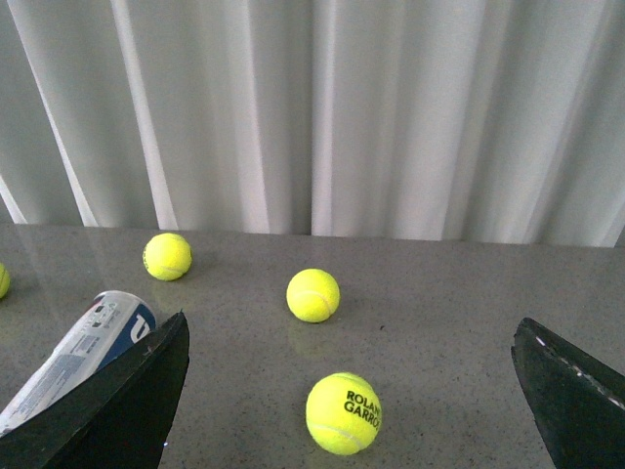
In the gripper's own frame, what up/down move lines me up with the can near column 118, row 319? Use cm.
21.0 cm down
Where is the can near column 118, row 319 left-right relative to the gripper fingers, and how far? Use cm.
21.5 cm to the left
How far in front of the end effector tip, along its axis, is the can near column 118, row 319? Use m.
0.235 m
